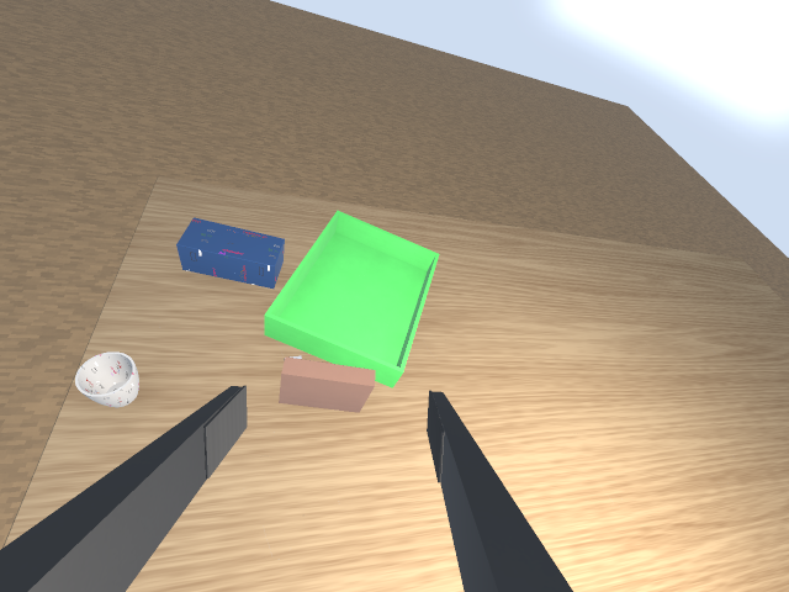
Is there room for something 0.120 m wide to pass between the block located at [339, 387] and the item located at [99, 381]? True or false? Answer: True
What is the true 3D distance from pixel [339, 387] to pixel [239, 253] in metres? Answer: 0.294 m
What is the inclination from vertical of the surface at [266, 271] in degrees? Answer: 1°
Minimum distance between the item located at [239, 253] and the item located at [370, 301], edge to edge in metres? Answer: 0.032 m
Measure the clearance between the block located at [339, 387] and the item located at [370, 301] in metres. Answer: 0.037 m
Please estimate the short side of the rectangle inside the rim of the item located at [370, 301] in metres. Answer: 0.219 m
